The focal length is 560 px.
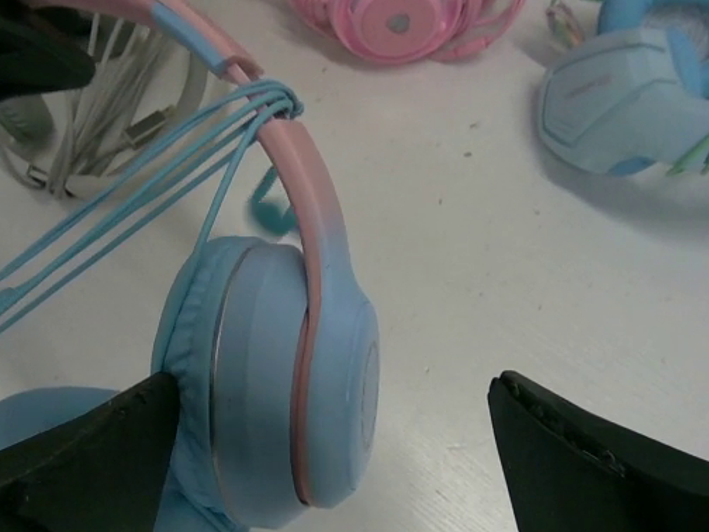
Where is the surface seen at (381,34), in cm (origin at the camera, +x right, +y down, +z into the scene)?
(2.0, -17.0, 41.8)

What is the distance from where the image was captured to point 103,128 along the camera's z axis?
44.4 cm

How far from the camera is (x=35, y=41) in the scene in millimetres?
166

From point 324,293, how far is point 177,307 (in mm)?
39

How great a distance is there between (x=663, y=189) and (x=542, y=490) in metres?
0.387

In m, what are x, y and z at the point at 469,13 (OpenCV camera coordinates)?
(0.085, -0.186, 0.420)

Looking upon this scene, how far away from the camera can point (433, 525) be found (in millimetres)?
346

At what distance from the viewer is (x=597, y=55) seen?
1.220 feet

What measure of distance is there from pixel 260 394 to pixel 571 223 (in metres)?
0.344

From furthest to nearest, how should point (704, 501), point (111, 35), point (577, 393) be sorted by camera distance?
point (111, 35)
point (577, 393)
point (704, 501)

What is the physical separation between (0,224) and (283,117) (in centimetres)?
37.6

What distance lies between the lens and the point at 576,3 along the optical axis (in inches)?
16.74

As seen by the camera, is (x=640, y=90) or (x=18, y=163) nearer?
(x=640, y=90)

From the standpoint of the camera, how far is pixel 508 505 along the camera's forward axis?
0.349 metres

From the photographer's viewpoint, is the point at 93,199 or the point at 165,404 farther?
the point at 93,199

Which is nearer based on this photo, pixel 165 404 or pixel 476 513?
pixel 165 404

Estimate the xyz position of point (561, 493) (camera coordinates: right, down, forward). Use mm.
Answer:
(38, 42, 101)

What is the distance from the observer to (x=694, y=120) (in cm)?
32.1

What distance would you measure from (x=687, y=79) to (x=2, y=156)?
1.464 feet

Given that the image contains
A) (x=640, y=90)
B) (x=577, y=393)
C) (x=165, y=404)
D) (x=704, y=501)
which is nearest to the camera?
(x=704, y=501)

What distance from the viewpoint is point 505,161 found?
43.6cm

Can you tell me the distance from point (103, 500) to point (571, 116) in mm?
375

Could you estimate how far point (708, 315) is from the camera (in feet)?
1.286
